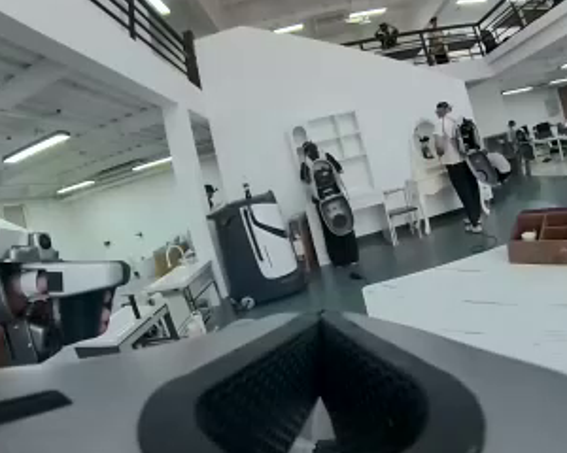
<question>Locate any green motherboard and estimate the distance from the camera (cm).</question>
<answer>green motherboard not found</answer>
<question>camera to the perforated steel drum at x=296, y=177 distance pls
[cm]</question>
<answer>not in frame</answer>
